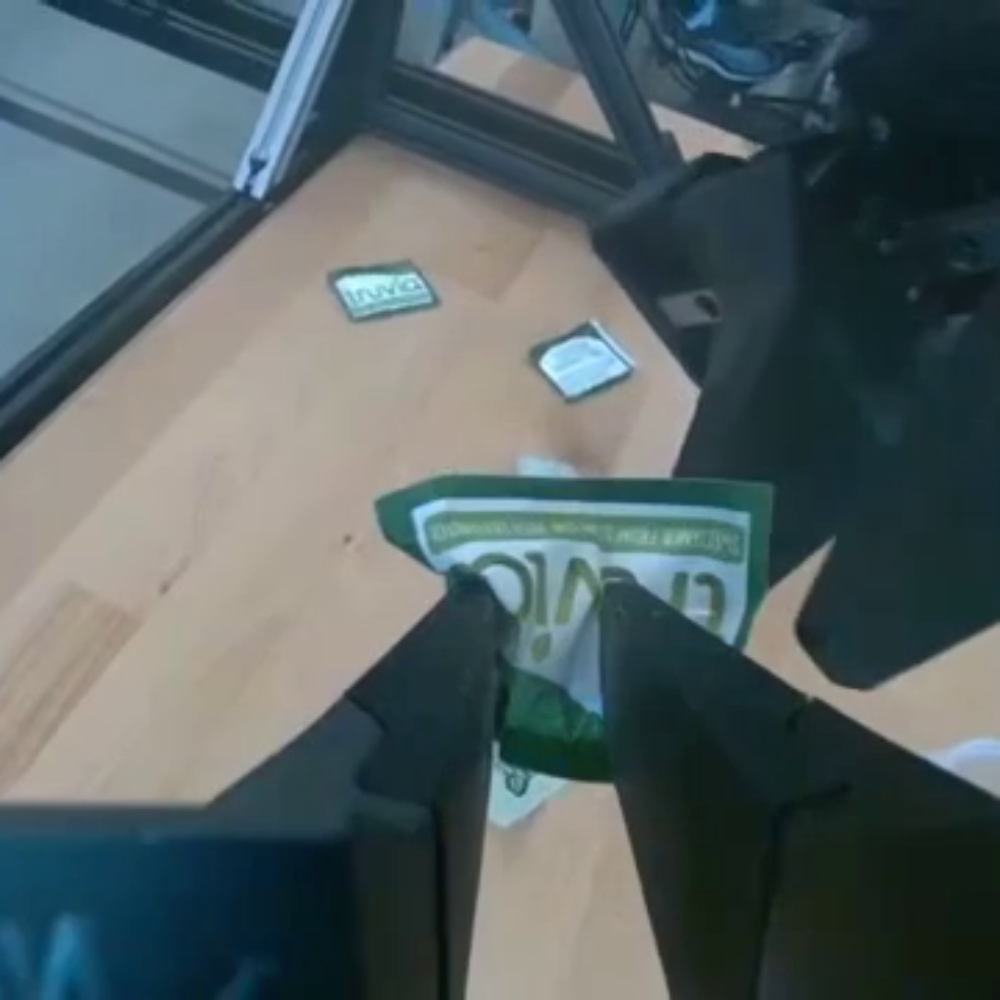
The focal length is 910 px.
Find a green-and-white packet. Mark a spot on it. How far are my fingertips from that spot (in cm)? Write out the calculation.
Where the fingertips would meet: pixel (548, 652), depth: about 10.9 cm
Green-and-white packet: pixel (548, 537), depth: about 10.8 cm
Ahead = object depth - fingertip depth = 10.8 - 10.9 = -0.1 cm
Right of the fingertips: about 0.0 cm
Down from the fingertips: about -1.4 cm
Distance = sqrt(ahead^2 + right^2 + down^2) = sqrt((-0.1)^2 + 0.0^2 + (-1.4)^2) = 1.4 cm
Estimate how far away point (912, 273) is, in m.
0.147
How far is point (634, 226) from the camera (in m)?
0.193
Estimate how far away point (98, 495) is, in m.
0.370
